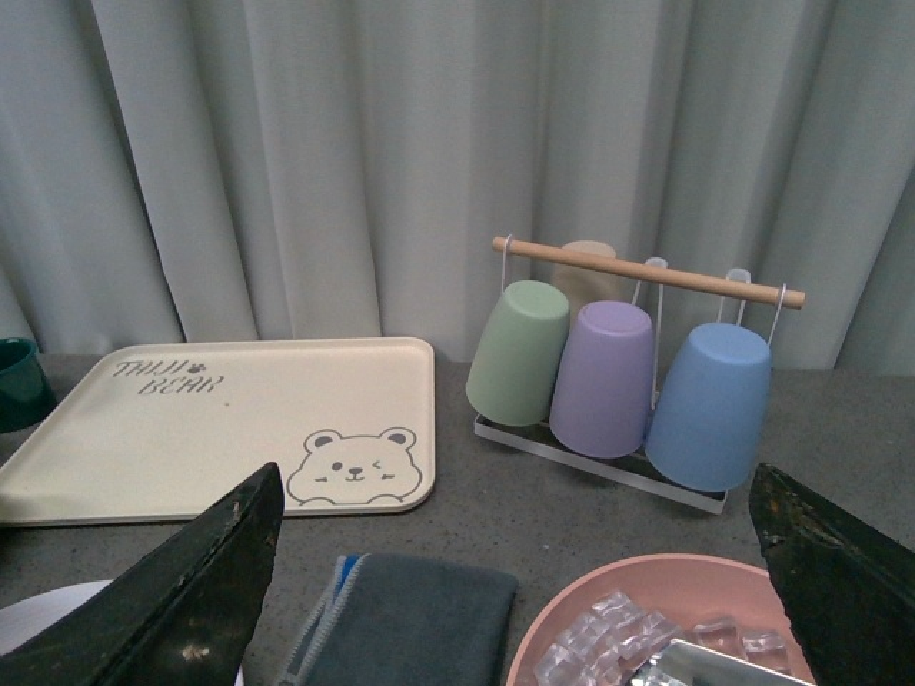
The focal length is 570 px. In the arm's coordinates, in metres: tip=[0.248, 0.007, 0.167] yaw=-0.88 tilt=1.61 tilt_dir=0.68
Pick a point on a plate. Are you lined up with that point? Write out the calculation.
Plate: at (42, 613)
Going straight down, the gripper lands: below the image
Error right in the image ~ -0.274 m
Error up in the image ~ 0.158 m
Image right, in the arm's axes = (cos(yaw), sin(yaw)) = (cos(-0.88), sin(-0.88)) = (0.637, -0.771)
Image up, in the arm's axes = (-sin(yaw), cos(yaw)) = (0.771, 0.637)
Move = error right * image right + error up * image up = -0.274 * (0.637, -0.771) + 0.158 * (0.771, 0.637) = (-0.053, 0.312) m
Goal = tip + move = (0.248, 0.007) + (-0.053, 0.312) = (0.195, 0.319) m
Distance to move = sqrt((-0.053)**2 + 0.312**2) = 0.316 m
Lined up (within 0.02 m)? 0.316 >= 0.02, so no
